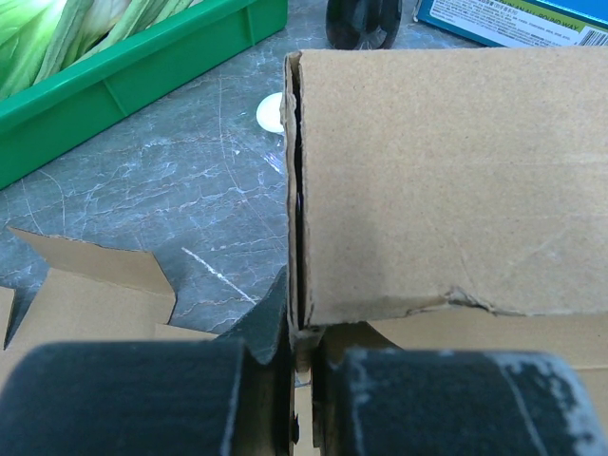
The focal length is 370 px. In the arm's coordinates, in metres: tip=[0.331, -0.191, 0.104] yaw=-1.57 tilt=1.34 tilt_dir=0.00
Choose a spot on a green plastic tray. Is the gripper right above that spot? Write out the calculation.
Green plastic tray: pixel (53, 116)
Where the gripper would land: (303, 277)
Error right in the image ≈ -0.170 m
Error up in the image ≈ 0.133 m
Image right, in the arm's axes = (cos(yaw), sin(yaw)) = (cos(-1.57), sin(-1.57)) = (0.001, -1.000)
Image up, in the arm's axes = (-sin(yaw), cos(yaw)) = (1.000, 0.001)
Move = error right × image right + error up × image up = -0.170 × (0.001, -1.000) + 0.133 × (1.000, 0.001) = (0.133, 0.170) m
New position = tip + move = (0.331, -0.191) + (0.133, 0.170) = (0.464, -0.021) m
Length of the move = √(0.133² + 0.170²) = 0.216 m
Lined up (within 0.02 m)? 0.216 ≥ 0.02, so no
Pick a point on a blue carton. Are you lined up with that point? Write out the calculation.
Blue carton: pixel (492, 23)
Where the gripper would land: (303, 277)
Error right in the image ≈ 0.163 m
Error up in the image ≈ 0.254 m
Image right, in the arm's axes = (cos(yaw), sin(yaw)) = (cos(-1.57), sin(-1.57)) = (0.001, -1.000)
Image up, in the arm's axes = (-sin(yaw), cos(yaw)) = (1.000, 0.001)
Move = error right × image right + error up × image up = 0.163 × (0.001, -1.000) + 0.254 × (1.000, 0.001) = (0.254, -0.163) m
New position = tip + move = (0.331, -0.191) + (0.254, -0.163) = (0.585, -0.354) m
Length of the move = √(0.254² + (-0.163)²) = 0.302 m
Lined up (within 0.02 m)? 0.302 ≥ 0.02, so no
